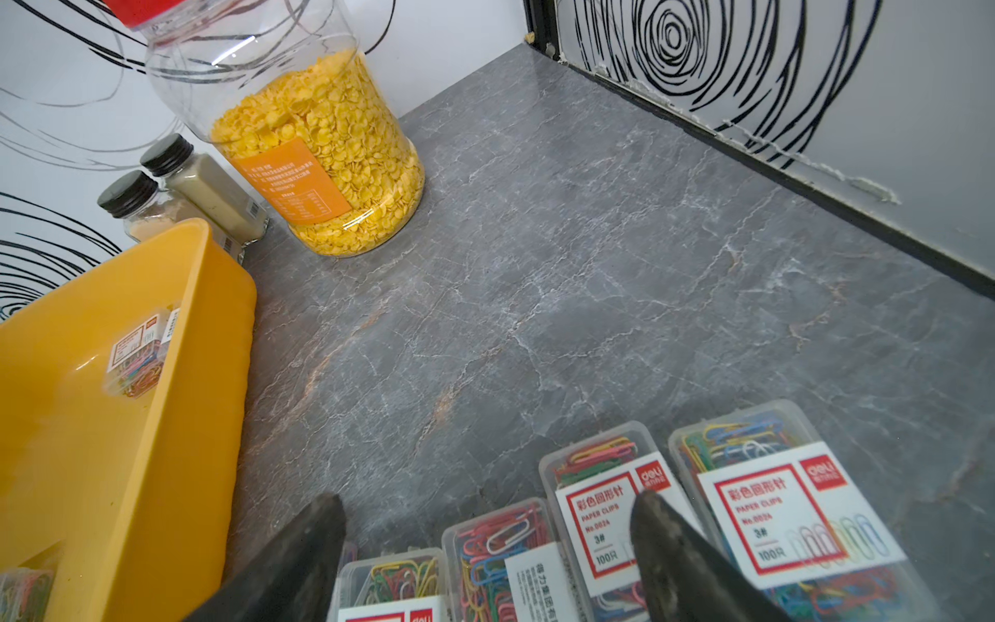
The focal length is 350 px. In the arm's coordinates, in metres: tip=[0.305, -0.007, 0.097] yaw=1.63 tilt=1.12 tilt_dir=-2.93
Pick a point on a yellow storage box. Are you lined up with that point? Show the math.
Yellow storage box: at (115, 467)
Going straight down, the gripper lands at: (534, 537)
Error right in the picture ≈ -0.329 m
Error up in the picture ≈ 0.049 m
Picture right, in the arm's axes = (cos(yaw), sin(yaw)) = (cos(1.63), sin(1.63)) = (-0.059, 0.998)
Picture up, in the arm's axes = (-sin(yaw), cos(yaw)) = (-0.998, -0.059)
Move = error right * picture right + error up * picture up = -0.329 * (-0.059, 0.998) + 0.049 * (-0.998, -0.059) = (-0.029, -0.331) m
Goal = tip + move = (0.305, -0.007) + (-0.029, -0.331) = (0.276, -0.338) m
Distance to move = sqrt((-0.029)^2 + (-0.331)^2) = 0.332 m
Lined up (within 0.02 m)? 0.332 >= 0.02, so no
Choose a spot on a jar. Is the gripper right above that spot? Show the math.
Jar: at (257, 68)
Going straight down, the gripper lands at: (534, 537)
Error right in the picture ≈ -0.136 m
Error up in the picture ≈ 0.223 m
Picture right, in the arm's axes = (cos(yaw), sin(yaw)) = (cos(1.63), sin(1.63)) = (-0.059, 0.998)
Picture up, in the arm's axes = (-sin(yaw), cos(yaw)) = (-0.998, -0.059)
Move = error right * picture right + error up * picture up = -0.136 * (-0.059, 0.998) + 0.223 * (-0.998, -0.059) = (-0.215, -0.149) m
Goal = tip + move = (0.305, -0.007) + (-0.215, -0.149) = (0.090, -0.156) m
Distance to move = sqrt((-0.215)^2 + (-0.149)^2) = 0.262 m
Lined up (within 0.02 m)? 0.262 >= 0.02, so no
